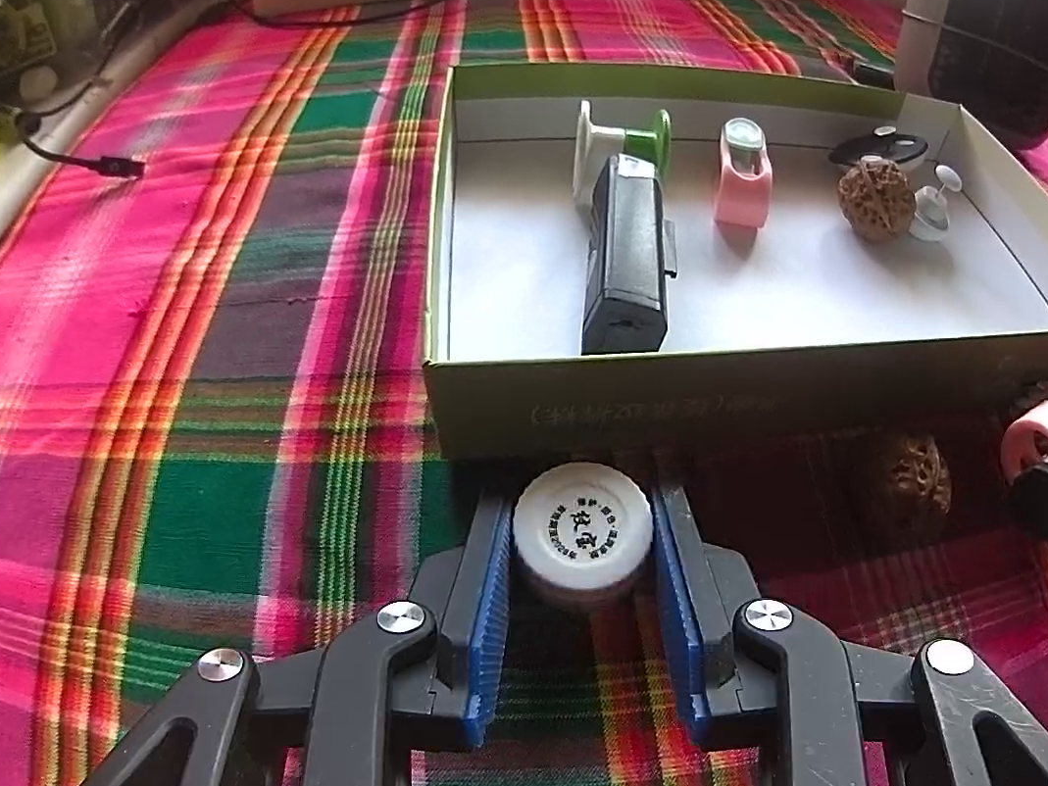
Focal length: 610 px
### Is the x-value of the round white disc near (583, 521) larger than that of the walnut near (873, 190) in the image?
No.

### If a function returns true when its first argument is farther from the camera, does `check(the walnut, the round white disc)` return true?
Yes.

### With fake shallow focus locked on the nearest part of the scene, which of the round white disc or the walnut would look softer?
The walnut.

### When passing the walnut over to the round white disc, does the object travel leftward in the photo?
Yes.

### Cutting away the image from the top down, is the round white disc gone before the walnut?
No.

